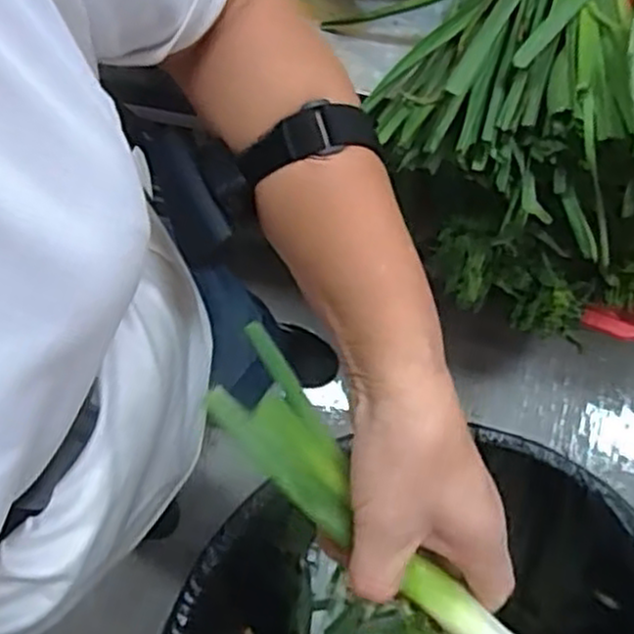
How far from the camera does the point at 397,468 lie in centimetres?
33.1

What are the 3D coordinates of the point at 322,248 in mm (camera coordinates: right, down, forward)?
(2, -35, 352)

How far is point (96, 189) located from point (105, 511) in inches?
8.28

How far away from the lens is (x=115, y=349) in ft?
1.279

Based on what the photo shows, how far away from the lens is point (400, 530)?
0.332 metres

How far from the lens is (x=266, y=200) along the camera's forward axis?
36.7 cm

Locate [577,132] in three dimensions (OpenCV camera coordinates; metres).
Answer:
(0.202, -0.147, 0.568)

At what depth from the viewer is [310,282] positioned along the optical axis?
1.200ft

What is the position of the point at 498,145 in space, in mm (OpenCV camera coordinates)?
(150, -147, 608)

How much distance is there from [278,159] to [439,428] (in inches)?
5.75

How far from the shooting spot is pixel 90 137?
238mm

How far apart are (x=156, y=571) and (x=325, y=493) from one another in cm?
109.1

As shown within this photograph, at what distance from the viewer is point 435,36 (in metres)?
0.632

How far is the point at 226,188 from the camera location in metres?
0.362

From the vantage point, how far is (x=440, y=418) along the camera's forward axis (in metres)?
0.333
